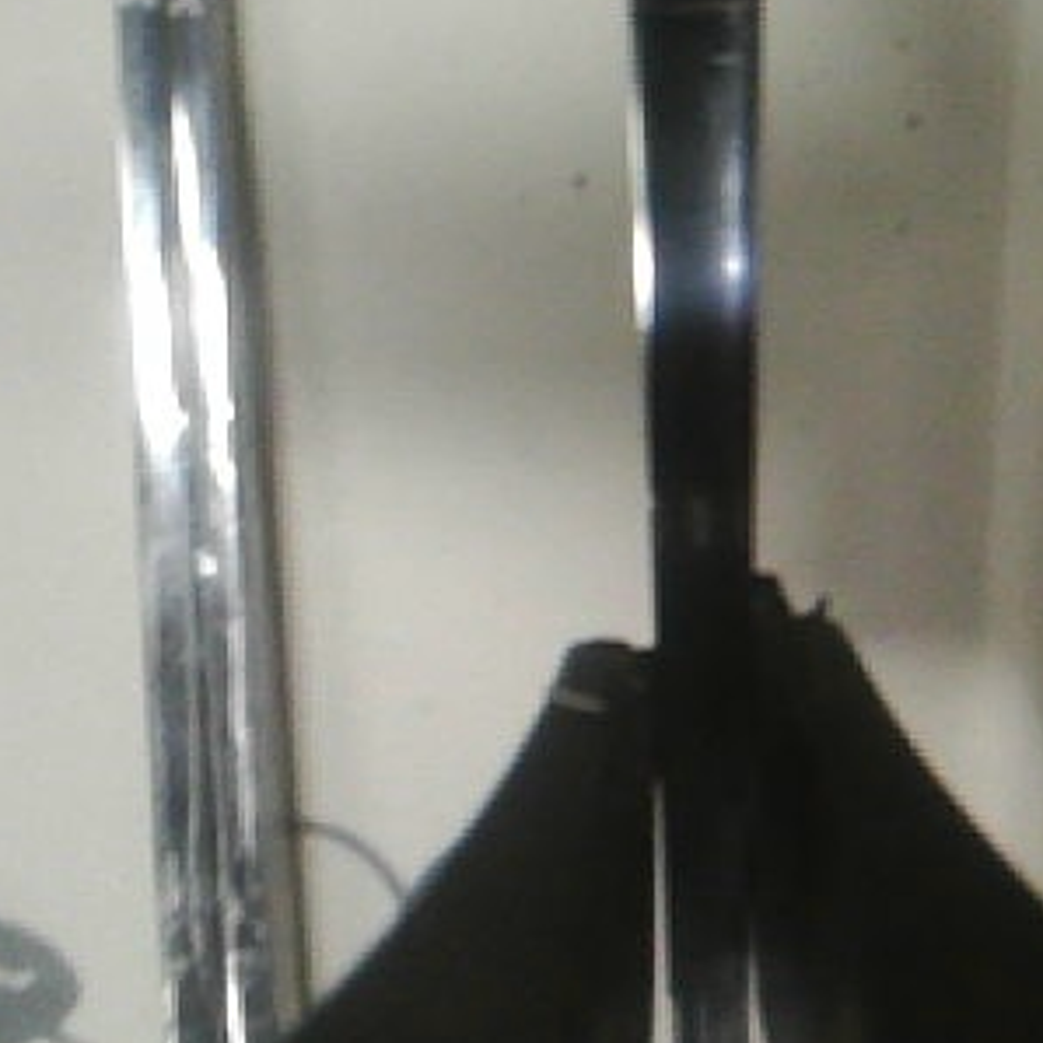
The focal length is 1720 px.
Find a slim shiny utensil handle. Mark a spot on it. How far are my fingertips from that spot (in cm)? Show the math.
Where the fingertips would meet: at (726, 768), depth: about 11.7 cm
Slim shiny utensil handle: at (229, 904), depth: about 16.8 cm
Forward = object depth - fingertip depth = 16.8 - 11.7 = 5.1 cm
Right of the fingertips: about -4.7 cm
Down from the fingertips: about 2.7 cm
Straight-line distance = sqrt(forward^2 + right^2 + down^2) = sqrt(5.1^2 + (-4.7)^2 + 2.7^2) = 7.4 cm
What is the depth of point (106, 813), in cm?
16.8
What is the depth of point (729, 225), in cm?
9.0
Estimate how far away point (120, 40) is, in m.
0.15
